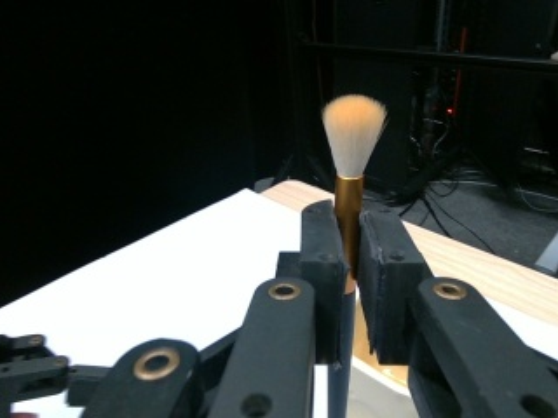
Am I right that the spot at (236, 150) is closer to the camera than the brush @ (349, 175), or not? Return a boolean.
False
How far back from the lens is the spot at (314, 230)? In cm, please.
8.9 cm.
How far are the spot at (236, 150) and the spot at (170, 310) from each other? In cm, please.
125.7 cm.
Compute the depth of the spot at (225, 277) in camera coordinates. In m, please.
0.468 m.
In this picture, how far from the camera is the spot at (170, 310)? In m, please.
0.432 m.
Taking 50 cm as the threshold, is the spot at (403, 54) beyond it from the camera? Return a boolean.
True
